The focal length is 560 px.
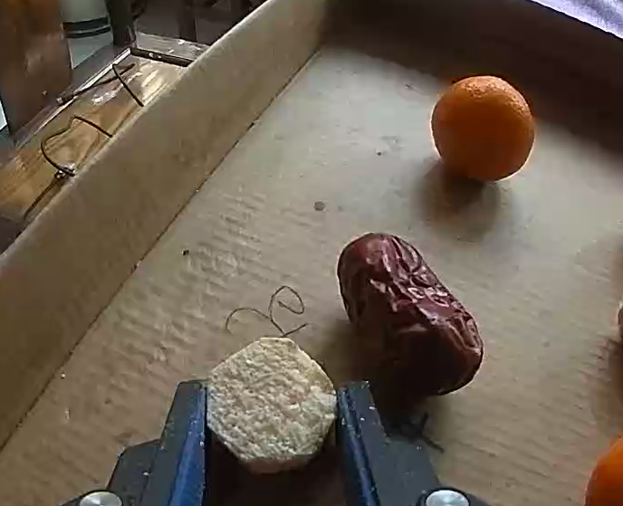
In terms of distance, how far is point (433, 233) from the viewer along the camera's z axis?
0.177 meters

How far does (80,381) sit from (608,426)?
14.8 cm

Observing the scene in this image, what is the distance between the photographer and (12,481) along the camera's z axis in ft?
0.391

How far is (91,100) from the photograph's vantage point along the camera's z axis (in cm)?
66.3

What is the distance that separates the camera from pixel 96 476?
4.84 inches

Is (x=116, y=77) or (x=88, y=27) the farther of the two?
(x=88, y=27)

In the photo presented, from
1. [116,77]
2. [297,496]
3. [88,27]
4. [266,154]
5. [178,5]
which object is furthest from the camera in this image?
[88,27]

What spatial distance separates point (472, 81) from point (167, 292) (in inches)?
4.61

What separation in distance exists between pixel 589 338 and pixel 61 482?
0.510ft

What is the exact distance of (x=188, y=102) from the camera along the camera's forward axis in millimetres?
165

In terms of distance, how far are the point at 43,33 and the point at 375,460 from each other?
0.679 metres

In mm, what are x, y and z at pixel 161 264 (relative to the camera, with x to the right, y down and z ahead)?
(-45, 4, 164)

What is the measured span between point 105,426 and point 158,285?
0.046m

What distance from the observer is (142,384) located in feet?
0.458

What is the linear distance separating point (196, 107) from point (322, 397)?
0.333 ft

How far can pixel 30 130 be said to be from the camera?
622mm

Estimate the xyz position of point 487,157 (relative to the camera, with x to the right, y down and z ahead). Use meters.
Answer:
(0.057, -0.030, 0.170)

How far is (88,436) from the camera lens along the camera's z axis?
0.129 metres

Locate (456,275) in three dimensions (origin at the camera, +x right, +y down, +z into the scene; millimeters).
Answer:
(45, 7, 167)

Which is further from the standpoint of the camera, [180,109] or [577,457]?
[180,109]

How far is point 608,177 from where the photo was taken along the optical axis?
204mm

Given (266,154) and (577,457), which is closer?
(577,457)

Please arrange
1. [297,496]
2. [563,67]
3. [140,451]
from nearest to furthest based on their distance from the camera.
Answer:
[140,451]
[297,496]
[563,67]
